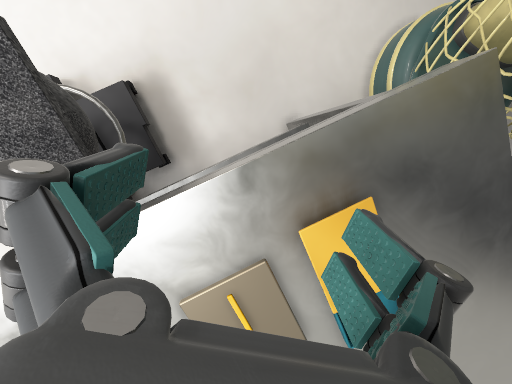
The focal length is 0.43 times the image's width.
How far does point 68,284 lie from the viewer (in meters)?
0.04

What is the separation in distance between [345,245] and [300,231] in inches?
2.61

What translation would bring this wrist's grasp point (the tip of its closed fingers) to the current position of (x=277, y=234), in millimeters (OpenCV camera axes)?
(35, 41, 182)

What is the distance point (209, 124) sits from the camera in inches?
39.58

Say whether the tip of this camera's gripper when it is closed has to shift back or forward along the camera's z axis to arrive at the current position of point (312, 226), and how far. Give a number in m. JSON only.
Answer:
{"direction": "forward", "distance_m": 0.161}

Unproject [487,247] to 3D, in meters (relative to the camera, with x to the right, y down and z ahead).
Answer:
(0.371, 0.089, 0.366)

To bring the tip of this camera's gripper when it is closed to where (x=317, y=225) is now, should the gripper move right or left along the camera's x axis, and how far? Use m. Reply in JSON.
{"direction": "right", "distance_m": 0.083}

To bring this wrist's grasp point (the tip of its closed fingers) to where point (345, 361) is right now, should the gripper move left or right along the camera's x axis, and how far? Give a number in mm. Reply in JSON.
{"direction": "right", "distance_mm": 22}

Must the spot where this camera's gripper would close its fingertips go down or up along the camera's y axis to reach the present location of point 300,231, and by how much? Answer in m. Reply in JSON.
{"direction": "down", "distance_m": 0.034}

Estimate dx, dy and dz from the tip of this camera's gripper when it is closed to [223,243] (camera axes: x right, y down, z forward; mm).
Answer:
(-38, 52, 174)

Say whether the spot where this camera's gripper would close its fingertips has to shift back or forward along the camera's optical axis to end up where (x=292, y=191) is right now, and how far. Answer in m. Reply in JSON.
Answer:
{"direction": "forward", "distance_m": 0.172}

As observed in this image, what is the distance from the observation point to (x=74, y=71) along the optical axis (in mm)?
894

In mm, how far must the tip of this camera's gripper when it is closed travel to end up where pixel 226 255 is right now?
195

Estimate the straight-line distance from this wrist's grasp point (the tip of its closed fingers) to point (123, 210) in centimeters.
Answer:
6.1

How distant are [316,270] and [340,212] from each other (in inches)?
3.29

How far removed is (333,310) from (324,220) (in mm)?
136

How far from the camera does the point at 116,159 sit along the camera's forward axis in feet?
0.29

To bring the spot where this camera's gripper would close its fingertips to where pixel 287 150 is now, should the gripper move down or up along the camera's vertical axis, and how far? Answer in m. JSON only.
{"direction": "up", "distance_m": 0.068}

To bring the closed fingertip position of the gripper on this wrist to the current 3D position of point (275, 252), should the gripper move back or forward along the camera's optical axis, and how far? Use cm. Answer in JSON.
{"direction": "forward", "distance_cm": 18.8}

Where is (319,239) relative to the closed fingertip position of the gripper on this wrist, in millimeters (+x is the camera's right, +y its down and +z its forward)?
(87, 45, 166)
